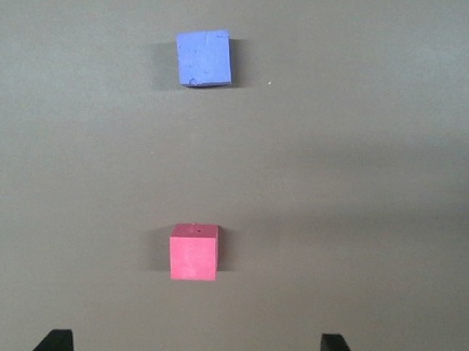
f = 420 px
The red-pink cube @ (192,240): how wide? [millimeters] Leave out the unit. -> 62
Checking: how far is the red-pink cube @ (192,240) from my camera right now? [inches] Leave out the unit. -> 21.3
